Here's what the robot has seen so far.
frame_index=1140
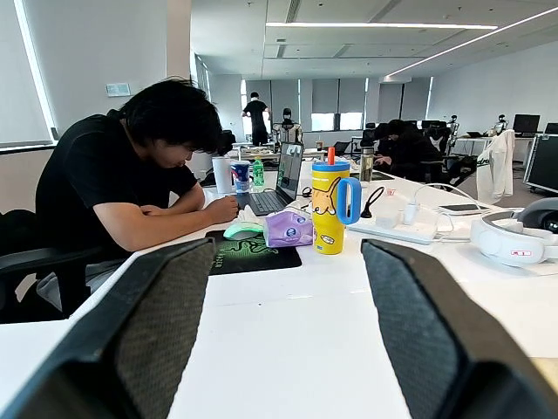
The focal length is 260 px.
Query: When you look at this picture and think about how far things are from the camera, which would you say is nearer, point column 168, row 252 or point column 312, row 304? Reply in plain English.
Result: Between point column 168, row 252 and point column 312, row 304, the lens is nearest to point column 168, row 252.
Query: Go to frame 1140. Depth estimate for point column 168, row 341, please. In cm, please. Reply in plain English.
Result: The depth of point column 168, row 341 is 6.8 centimeters.
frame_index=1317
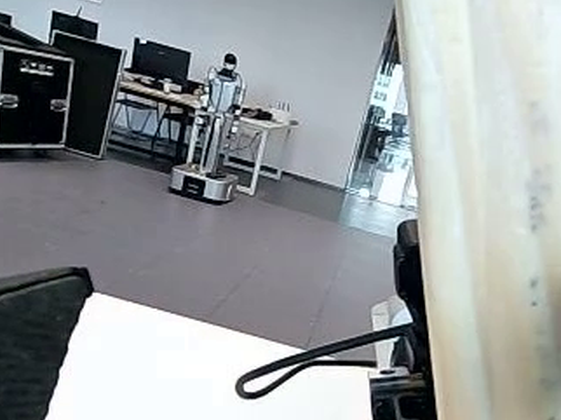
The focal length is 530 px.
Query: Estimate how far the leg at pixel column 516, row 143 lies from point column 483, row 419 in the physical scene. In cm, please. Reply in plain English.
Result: Point column 483, row 419 and the leg at pixel column 516, row 143 sit about 5.1 centimeters from each other.
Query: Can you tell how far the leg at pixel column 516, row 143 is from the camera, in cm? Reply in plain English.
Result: The distance between the camera and the leg at pixel column 516, row 143 comes out to 8.5 centimeters.
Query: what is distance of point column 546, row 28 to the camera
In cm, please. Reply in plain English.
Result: The depth of point column 546, row 28 is 8.2 centimeters.
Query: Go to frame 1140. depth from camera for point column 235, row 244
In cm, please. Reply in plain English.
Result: The distance from the camera to point column 235, row 244 is 69.3 centimeters.
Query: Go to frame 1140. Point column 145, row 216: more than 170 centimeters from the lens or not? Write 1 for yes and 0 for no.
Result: 0
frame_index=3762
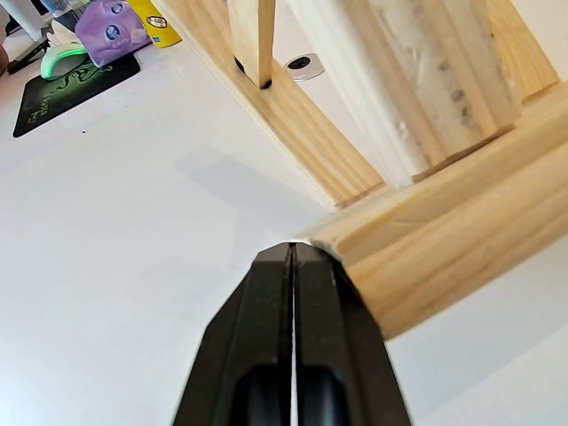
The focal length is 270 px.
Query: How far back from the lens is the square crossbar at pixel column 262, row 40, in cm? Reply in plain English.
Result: The square crossbar at pixel column 262, row 40 sits 13.4 centimeters from the camera.
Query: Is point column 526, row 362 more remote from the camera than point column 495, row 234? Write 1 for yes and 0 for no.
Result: 1
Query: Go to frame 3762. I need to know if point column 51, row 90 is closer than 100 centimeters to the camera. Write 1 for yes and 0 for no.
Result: 1
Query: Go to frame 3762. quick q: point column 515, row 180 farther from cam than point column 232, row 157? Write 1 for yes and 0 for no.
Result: 0
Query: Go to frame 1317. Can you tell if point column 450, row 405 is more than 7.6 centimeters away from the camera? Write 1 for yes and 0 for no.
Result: 1
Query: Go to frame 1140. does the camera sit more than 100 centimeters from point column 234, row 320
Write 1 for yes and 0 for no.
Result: 0
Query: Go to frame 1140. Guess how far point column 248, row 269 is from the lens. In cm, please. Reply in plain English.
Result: Point column 248, row 269 lies at roughly 56.3 centimeters from the camera.
